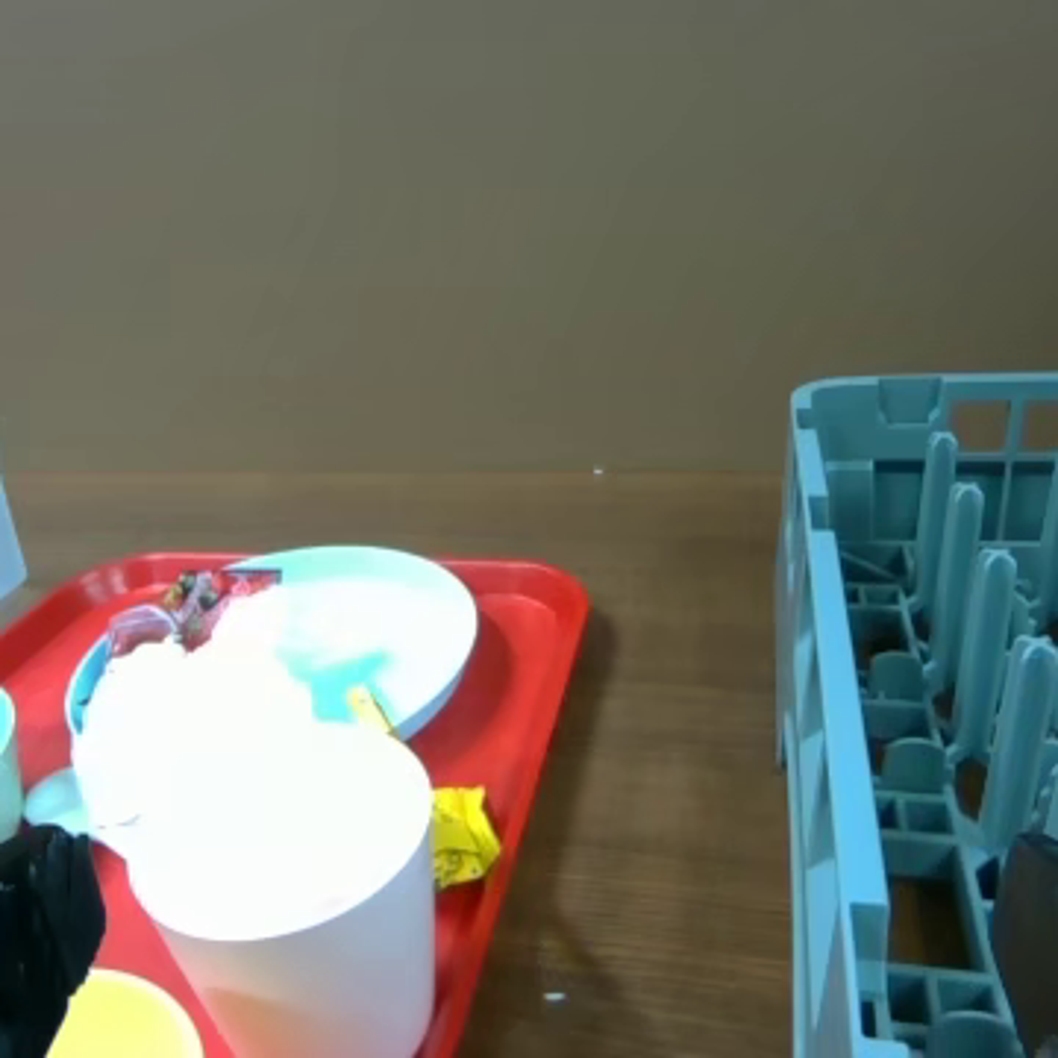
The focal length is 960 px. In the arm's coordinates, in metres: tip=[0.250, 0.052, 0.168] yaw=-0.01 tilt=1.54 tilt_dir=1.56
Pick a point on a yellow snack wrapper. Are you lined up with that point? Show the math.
Yellow snack wrapper: at (465, 833)
Going straight down, the gripper lands: below the picture
Offset right in the picture ≈ -0.042 m
Offset up in the picture ≈ 0.179 m
Picture right, in the arm's axes = (cos(yaw), sin(yaw)) = (cos(-0.01), sin(-0.01)) = (1.000, -0.010)
Picture up, in the arm's axes = (-sin(yaw), cos(yaw)) = (0.010, 1.000)
Move = offset right * picture right + offset up * picture up = -0.042 * (1.000, -0.010) + 0.179 * (0.010, 1.000) = (-0.040, 0.179) m
New position = tip + move = (0.250, 0.052) + (-0.040, 0.179) = (0.210, 0.231) m
Length of the move = sqrt((-0.040)^2 + 0.179^2) = 0.183 m
Lined up (within 0.02 m)? 0.183 >= 0.02, so no
